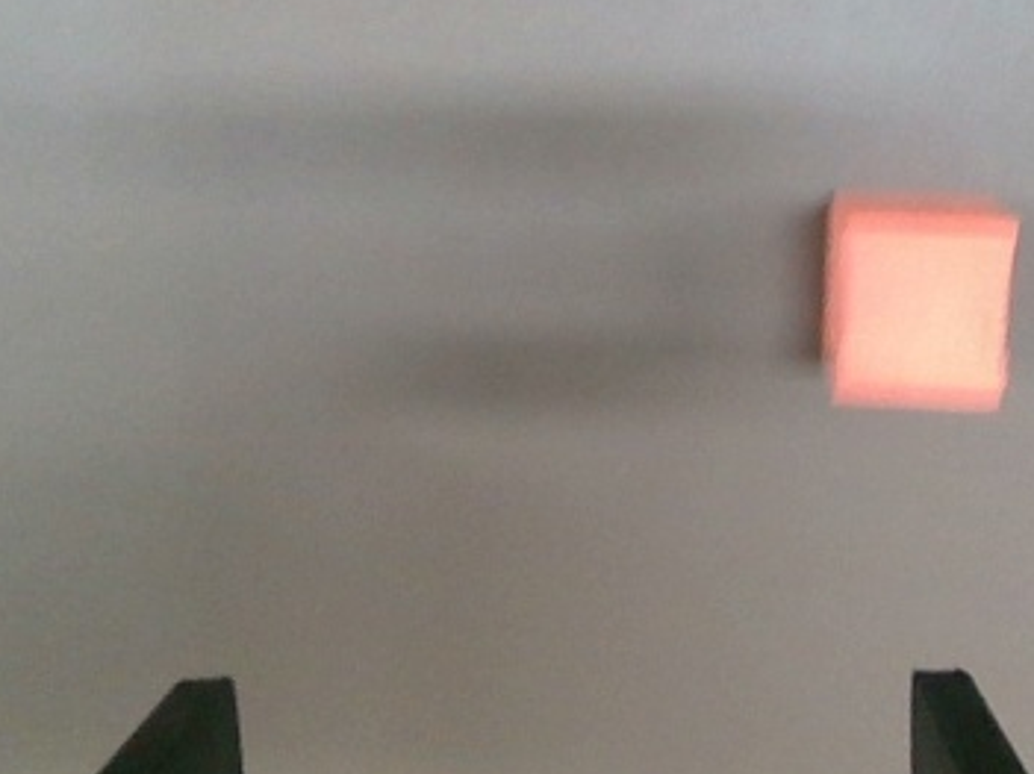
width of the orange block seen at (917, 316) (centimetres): 6
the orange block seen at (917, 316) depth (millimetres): 408
